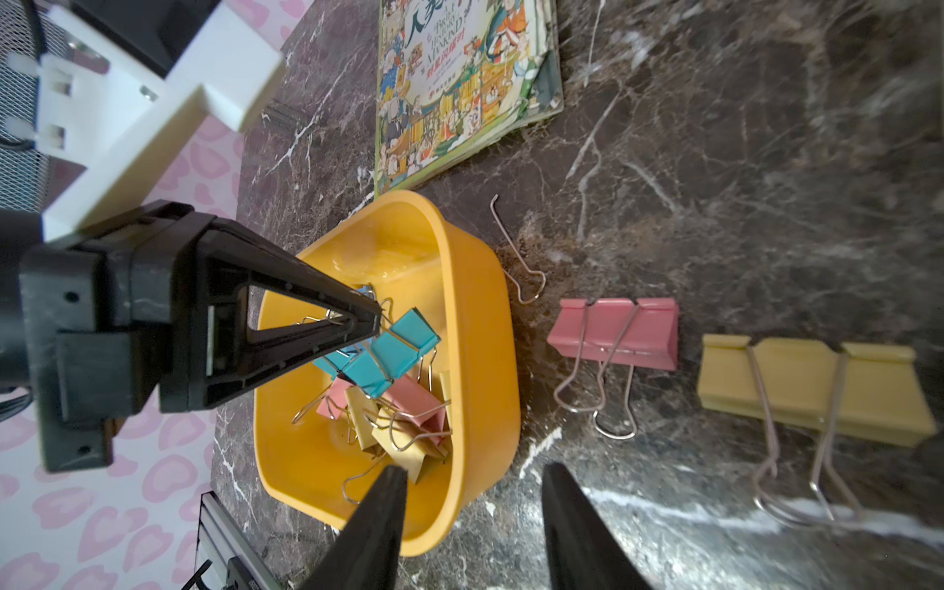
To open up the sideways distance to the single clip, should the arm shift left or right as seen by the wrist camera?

right

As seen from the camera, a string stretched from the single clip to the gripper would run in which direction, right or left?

right

